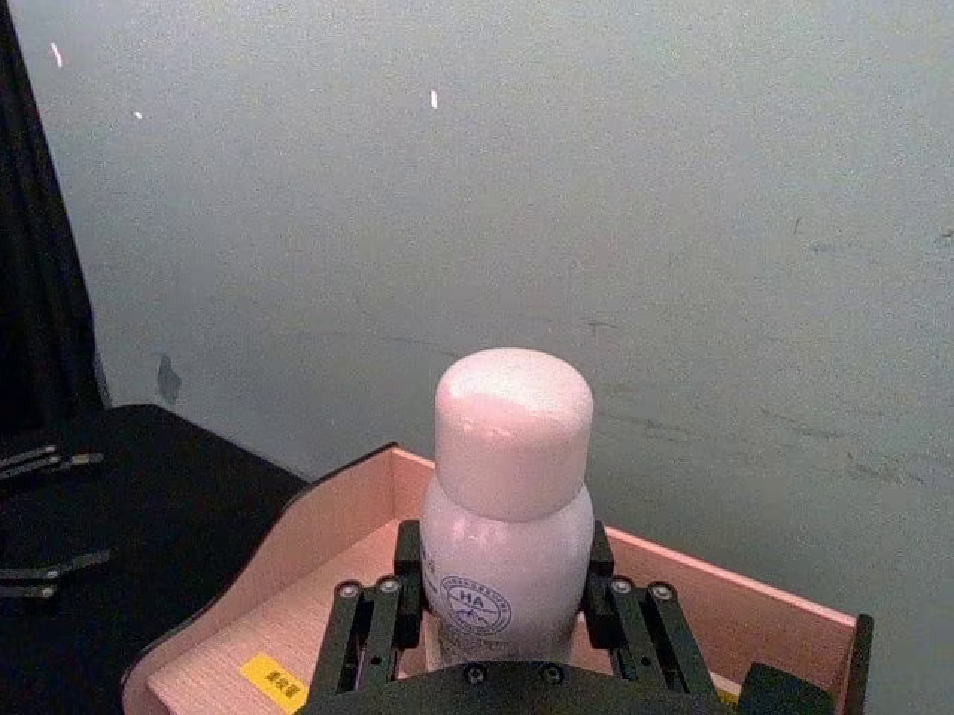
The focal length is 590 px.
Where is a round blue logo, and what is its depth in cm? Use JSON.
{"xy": [479, 609], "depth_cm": 12.9}
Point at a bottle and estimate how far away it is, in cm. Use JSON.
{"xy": [509, 507], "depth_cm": 12.0}
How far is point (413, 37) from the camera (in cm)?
39.9
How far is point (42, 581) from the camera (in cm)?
30.2
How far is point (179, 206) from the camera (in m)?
0.65
